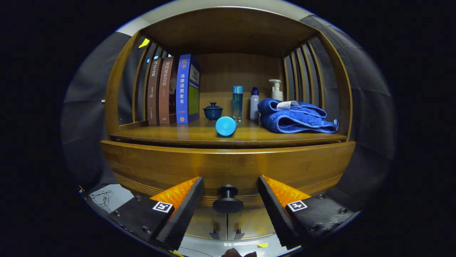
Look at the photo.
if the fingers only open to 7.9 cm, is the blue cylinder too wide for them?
no
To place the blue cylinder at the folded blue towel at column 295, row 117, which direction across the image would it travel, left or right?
right
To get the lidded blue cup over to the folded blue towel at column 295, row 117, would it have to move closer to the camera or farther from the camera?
closer
